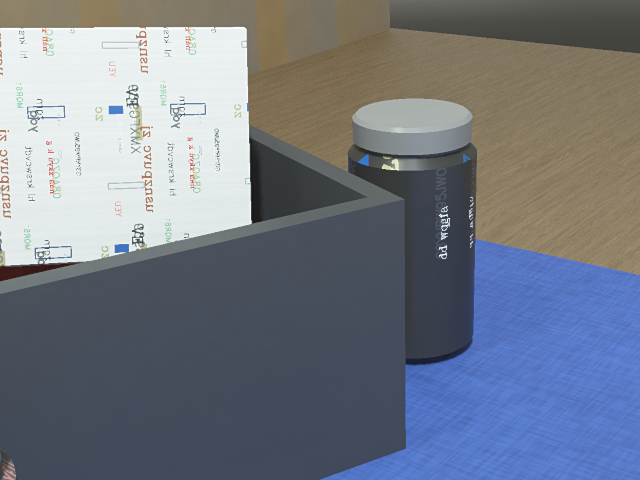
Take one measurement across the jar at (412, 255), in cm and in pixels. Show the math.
Actual size: about 13.6 cm
Edges: (412, 99), (412, 362)
Size in pixels = 362 - 99 = 263 px
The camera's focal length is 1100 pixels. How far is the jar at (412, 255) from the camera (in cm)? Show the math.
Depth = focal length * actual size / size in pixels = 1100 * 13.6 / 263 = 56.9 cm
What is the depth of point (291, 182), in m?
0.519
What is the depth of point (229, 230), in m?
0.429
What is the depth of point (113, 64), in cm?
45.8
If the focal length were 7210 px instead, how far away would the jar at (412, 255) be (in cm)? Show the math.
Depth = focal length * actual size / size in pixels = 7210 * 13.6 / 263 = 372.8 cm
